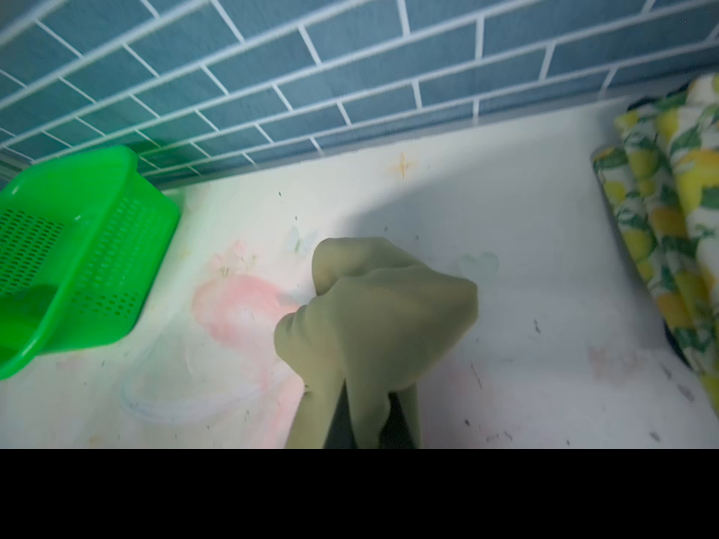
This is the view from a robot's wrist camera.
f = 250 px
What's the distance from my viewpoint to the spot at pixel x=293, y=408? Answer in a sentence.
The range from the camera to the spot at pixel x=293, y=408 is 235 mm.
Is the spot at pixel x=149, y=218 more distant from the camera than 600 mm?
no
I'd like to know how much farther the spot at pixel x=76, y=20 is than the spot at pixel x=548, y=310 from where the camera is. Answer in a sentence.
The spot at pixel x=76, y=20 is more remote from the camera than the spot at pixel x=548, y=310 by 43 mm.
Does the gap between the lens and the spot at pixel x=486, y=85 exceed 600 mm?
no
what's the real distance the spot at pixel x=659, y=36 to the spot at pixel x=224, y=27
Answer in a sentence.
Measured point to point, the spot at pixel x=659, y=36 and the spot at pixel x=224, y=27 are 388 mm apart.
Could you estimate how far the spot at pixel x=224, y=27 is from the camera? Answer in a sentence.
The estimated depth of the spot at pixel x=224, y=27 from the camera is 238 mm.
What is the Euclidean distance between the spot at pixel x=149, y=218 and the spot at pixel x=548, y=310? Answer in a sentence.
The real-world distance between the spot at pixel x=149, y=218 and the spot at pixel x=548, y=310 is approximately 474 mm.
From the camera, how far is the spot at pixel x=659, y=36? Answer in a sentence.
Measured from the camera, the spot at pixel x=659, y=36 is 218 mm away.
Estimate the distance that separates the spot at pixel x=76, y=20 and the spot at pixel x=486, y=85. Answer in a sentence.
The spot at pixel x=486, y=85 lies at a distance from the spot at pixel x=76, y=20 of about 411 mm.
